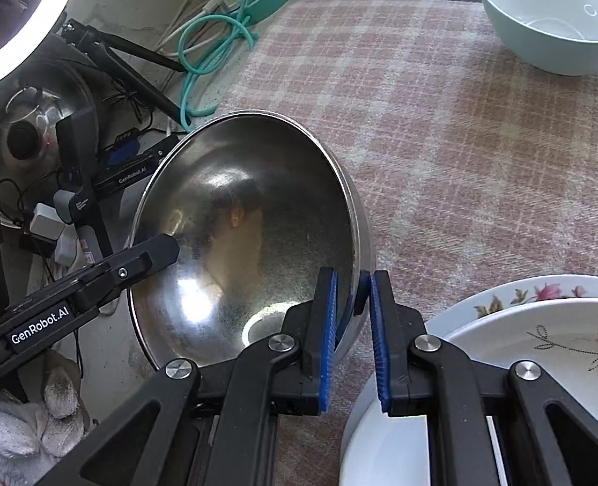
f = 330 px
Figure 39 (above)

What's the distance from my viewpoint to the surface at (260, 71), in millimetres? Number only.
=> 286
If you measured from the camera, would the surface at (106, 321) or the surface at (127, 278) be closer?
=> surface at (127, 278)
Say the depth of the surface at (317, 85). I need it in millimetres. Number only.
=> 248
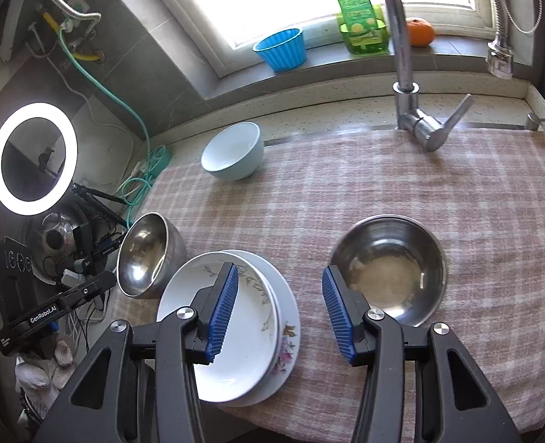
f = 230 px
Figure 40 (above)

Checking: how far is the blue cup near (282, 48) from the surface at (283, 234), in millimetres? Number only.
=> 350
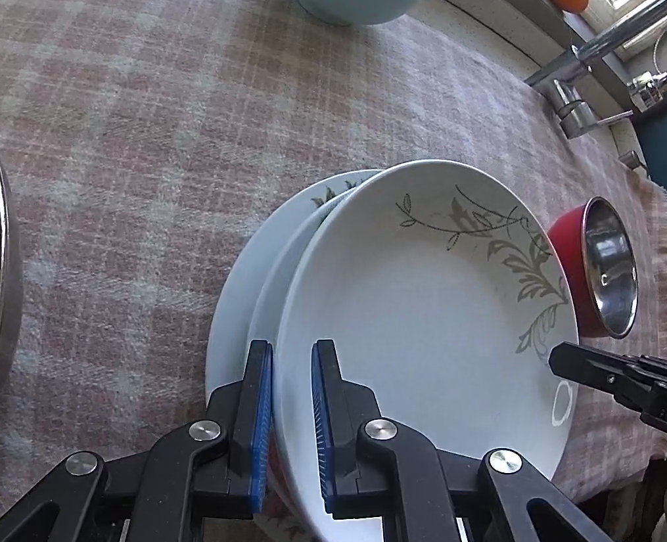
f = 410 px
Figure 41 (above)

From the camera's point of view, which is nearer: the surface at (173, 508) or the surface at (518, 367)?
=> surface at (173, 508)
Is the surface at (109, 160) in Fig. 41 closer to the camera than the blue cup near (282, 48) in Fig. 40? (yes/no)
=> Yes.
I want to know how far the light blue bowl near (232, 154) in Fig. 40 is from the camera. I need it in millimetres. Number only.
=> 389
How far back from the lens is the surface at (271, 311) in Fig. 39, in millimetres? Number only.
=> 171
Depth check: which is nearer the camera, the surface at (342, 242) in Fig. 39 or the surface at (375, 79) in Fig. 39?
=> surface at (342, 242) in Fig. 39
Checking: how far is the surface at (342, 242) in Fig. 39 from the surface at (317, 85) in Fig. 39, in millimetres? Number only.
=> 166
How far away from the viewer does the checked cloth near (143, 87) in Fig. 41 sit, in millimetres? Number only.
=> 176
